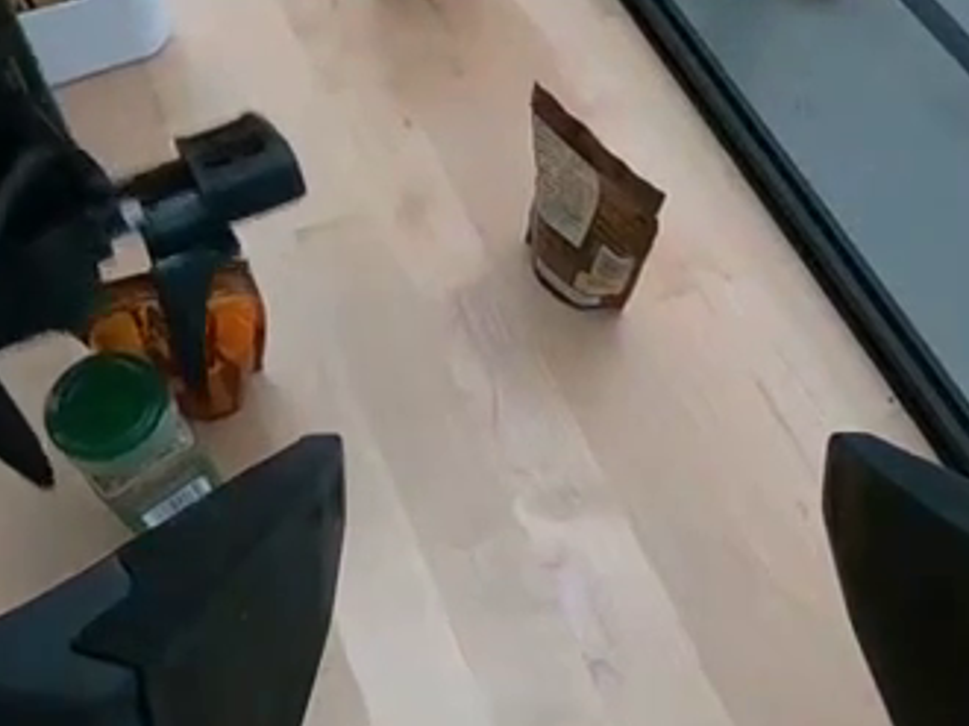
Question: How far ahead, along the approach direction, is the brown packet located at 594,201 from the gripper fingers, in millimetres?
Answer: 326

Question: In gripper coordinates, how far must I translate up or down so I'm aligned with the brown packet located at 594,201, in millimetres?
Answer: down: 52

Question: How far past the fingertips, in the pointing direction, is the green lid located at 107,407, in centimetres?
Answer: 21.3

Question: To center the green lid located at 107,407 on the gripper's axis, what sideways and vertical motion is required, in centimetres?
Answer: left: 15.0, then down: 10.0

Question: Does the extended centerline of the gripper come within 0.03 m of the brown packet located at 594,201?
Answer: nope

